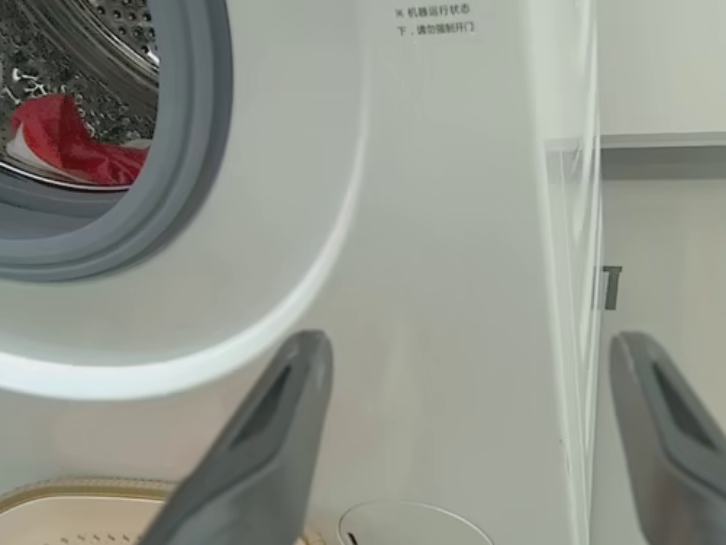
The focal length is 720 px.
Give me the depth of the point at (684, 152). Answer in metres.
approximately 0.852m

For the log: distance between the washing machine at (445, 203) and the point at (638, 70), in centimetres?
approximately 54.2cm

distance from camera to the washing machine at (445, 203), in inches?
approximately 10.3in

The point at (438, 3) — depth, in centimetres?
approximately 22.5cm

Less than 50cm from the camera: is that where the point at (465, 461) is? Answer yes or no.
yes

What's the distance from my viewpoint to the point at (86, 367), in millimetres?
approximately 391mm

